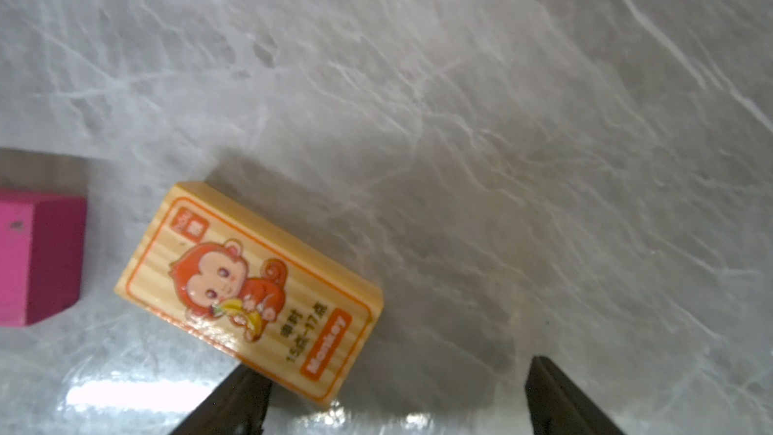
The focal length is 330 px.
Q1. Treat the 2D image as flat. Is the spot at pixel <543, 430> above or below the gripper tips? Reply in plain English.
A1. In the 2D image, the spot at pixel <543, 430> is below the gripper tips.

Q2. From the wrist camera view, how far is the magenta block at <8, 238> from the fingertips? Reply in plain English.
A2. Straight-line range from the fingertips to the magenta block at <8, 238>: 10.1 cm.

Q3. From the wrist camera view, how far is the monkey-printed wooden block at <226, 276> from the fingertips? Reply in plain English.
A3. Straight-line range from the fingertips to the monkey-printed wooden block at <226, 276>: 5.4 cm.

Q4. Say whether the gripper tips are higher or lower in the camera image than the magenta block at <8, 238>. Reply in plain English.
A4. The gripper tips are lower in the camera image.

